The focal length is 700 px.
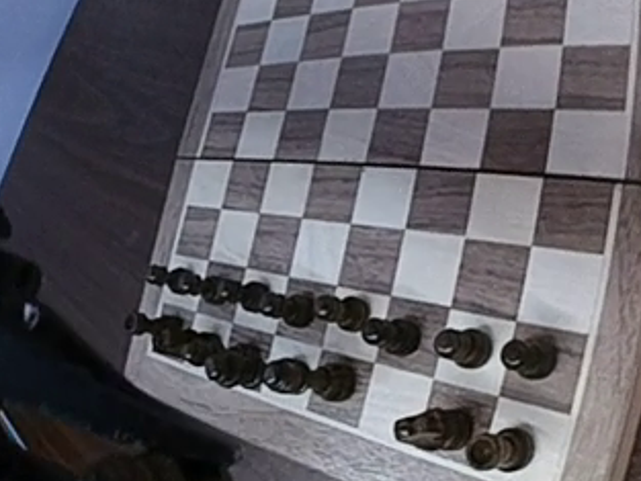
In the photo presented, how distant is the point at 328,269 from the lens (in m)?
0.330

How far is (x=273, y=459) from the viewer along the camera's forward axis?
35.2cm

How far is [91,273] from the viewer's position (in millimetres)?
501

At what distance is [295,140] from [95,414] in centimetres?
25.6

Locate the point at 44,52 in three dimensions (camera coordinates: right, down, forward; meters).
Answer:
(-0.290, -0.204, 0.681)

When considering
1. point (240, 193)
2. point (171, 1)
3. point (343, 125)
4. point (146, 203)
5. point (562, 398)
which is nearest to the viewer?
point (562, 398)

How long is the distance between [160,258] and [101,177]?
148mm

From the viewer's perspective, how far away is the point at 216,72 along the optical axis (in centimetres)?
42.0

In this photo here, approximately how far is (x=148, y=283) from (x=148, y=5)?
26.2 centimetres

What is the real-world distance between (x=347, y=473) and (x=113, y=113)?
0.361 m

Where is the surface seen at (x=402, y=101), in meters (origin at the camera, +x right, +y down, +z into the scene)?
(0.040, -0.066, 0.326)

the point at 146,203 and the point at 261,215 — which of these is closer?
the point at 261,215

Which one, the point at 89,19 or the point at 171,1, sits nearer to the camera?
the point at 171,1

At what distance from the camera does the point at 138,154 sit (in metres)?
0.499

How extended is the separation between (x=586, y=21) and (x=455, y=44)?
6.5cm

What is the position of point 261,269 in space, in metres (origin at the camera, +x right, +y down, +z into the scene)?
(-0.031, 0.015, 0.357)

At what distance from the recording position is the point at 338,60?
1.173 ft

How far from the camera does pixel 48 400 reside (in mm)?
122

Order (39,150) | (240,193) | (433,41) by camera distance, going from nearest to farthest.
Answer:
(433,41)
(240,193)
(39,150)

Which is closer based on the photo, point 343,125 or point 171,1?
point 343,125

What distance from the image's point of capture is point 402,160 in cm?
31.7

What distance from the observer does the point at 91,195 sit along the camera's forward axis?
52.7 cm

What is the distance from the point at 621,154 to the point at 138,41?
0.410 meters
